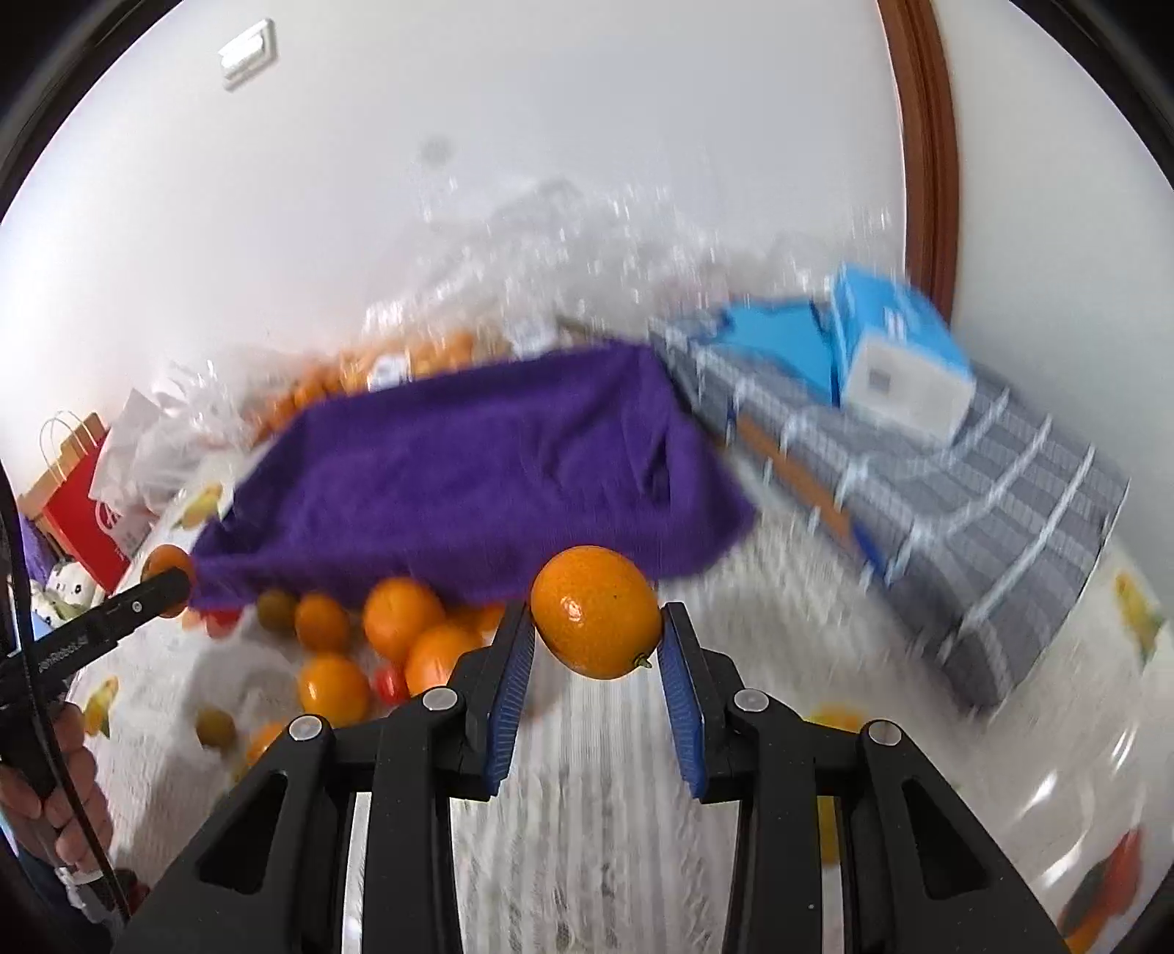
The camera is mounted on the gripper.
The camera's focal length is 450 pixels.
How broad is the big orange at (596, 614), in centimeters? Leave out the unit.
3.0
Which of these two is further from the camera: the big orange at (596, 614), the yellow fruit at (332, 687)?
yellow fruit
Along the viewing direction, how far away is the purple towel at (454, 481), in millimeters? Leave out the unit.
292
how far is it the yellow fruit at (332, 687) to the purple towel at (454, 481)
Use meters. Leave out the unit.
0.163
